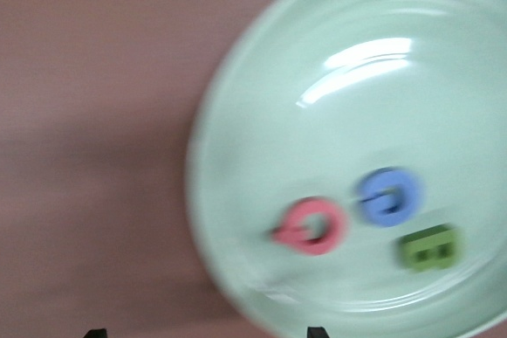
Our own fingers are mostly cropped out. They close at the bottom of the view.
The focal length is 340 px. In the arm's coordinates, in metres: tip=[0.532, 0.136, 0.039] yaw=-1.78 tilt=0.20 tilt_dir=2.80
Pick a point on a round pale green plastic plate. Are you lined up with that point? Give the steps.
Round pale green plastic plate: at (337, 91)
Where the gripper would land: (213, 288)
Gap right in the picture ≈ 0.063 m
Gap up in the picture ≈ 0.112 m
Picture right, in the arm's axes = (cos(yaw), sin(yaw)) = (cos(-1.78), sin(-1.78)) = (-0.208, -0.978)
Picture up, in the arm's axes = (-sin(yaw), cos(yaw)) = (0.978, -0.208)
Move = gap right × picture right + gap up × picture up = 0.063 × (-0.208, -0.978) + 0.112 × (0.978, -0.208) = (0.096, -0.085) m
New position = tip + move = (0.532, 0.136) + (0.096, -0.085) = (0.628, 0.051) m
Distance to move = √(0.096² + (-0.085)²) = 0.128 m
Lined up (within 0.02 m)? 0.128 ≥ 0.02, so no
